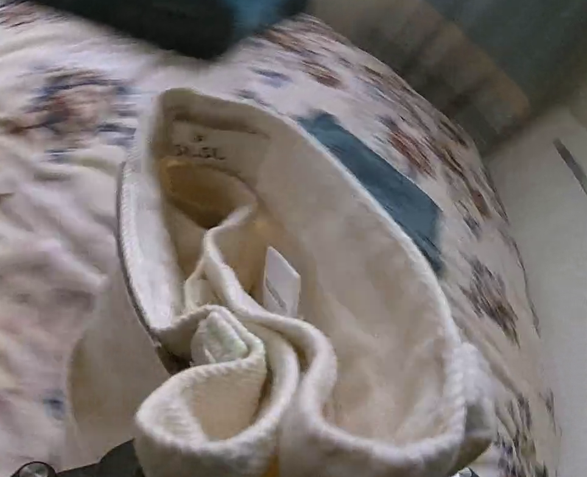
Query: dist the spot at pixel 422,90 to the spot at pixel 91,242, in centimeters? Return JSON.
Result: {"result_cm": 151.4}
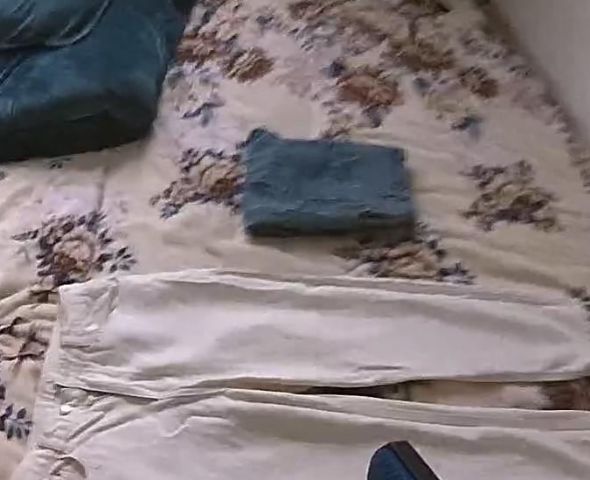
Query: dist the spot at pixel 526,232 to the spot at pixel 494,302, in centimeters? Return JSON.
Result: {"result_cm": 18.4}
